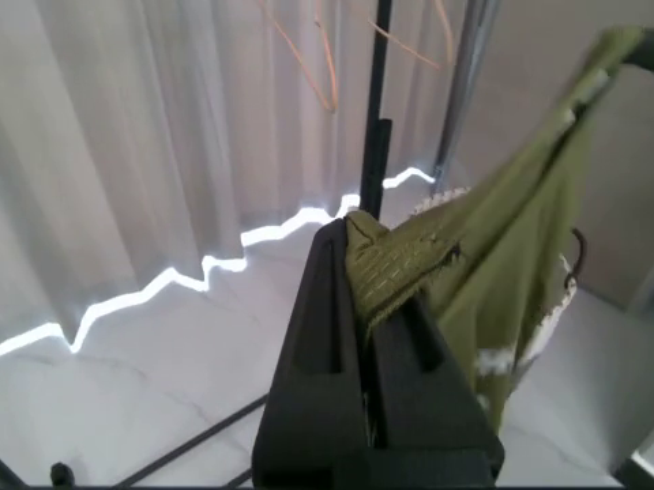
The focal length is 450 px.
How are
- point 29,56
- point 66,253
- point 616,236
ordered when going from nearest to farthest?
point 29,56, point 66,253, point 616,236

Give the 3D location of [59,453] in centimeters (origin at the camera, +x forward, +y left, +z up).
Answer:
(102.2, 63.8, -50.0)

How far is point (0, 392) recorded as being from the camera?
1.129 m

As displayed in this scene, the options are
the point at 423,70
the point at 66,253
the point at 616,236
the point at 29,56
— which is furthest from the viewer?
the point at 423,70

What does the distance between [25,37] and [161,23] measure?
29.6cm

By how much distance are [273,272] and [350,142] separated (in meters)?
0.575

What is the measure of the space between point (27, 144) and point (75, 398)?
0.654 meters

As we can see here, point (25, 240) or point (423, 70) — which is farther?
point (423, 70)

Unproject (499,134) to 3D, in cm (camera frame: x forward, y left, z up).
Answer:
(157.2, -60.7, 39.0)

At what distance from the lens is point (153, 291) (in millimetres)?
1420

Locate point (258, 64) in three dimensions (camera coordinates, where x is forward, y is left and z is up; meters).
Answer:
(1.292, 0.201, 0.531)

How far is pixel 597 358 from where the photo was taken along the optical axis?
128.8 centimetres

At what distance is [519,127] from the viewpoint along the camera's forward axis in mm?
1515

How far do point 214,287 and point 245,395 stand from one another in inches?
16.61

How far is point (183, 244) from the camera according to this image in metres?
1.391

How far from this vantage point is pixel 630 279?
139.1cm

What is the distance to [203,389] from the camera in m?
1.171

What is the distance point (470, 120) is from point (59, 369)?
156.8 centimetres

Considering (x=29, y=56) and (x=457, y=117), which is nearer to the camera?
(x=29, y=56)

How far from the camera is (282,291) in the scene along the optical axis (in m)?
1.455

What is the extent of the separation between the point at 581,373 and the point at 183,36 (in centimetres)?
140.0

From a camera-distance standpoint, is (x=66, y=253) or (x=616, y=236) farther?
(x=616, y=236)

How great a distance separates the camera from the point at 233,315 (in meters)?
1.374
